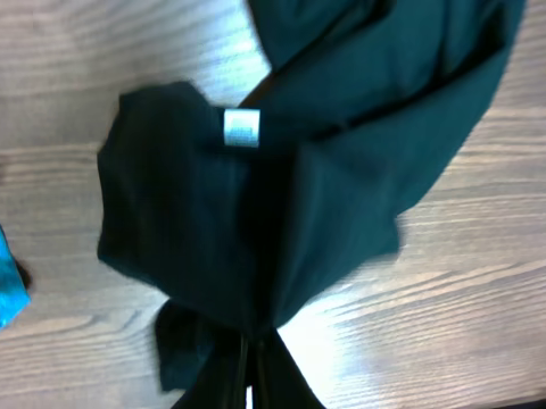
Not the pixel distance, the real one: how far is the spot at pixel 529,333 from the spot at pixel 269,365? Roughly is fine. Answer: 489 millimeters
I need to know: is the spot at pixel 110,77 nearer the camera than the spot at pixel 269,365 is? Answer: No
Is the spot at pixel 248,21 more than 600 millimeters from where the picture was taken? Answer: No
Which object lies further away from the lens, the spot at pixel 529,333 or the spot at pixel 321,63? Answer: The spot at pixel 529,333
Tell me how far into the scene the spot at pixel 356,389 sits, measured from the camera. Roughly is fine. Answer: 423 millimeters
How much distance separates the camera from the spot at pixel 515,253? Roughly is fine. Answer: 397 millimeters
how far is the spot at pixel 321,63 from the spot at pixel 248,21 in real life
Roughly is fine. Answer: 64 millimeters
